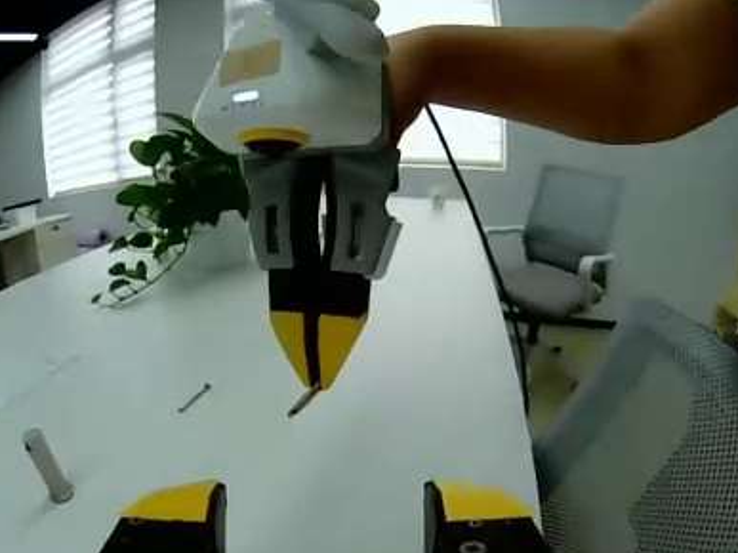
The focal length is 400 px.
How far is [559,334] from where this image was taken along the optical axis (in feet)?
6.944

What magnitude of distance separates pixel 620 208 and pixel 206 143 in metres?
2.171

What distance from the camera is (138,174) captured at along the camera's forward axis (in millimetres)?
2801

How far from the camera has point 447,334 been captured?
52.3 cm

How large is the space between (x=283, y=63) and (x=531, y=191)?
2.264m

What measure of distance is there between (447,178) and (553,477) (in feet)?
6.857

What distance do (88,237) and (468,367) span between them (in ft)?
11.975

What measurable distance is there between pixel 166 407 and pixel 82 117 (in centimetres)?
372.9

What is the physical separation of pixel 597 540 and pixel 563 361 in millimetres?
1856

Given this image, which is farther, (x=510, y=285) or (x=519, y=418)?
(x=510, y=285)

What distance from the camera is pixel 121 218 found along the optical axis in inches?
113.88

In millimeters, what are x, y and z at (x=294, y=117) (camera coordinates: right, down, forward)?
(-24, -56, 130)

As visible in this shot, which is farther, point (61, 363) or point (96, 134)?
point (96, 134)

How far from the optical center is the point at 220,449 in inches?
12.18

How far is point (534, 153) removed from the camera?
6.785 ft

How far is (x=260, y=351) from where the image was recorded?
482 mm

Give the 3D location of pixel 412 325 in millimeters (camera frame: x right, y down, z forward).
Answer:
(61, 66, 553)

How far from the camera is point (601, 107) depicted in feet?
0.737

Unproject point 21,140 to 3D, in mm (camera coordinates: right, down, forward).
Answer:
(-3668, -1610, 2969)

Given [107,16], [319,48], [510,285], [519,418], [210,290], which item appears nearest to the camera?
[319,48]

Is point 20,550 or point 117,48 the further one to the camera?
point 117,48

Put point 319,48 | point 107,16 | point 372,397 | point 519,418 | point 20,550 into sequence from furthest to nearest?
point 107,16 > point 372,397 > point 519,418 > point 20,550 > point 319,48

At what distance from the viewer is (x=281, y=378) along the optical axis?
0.423m
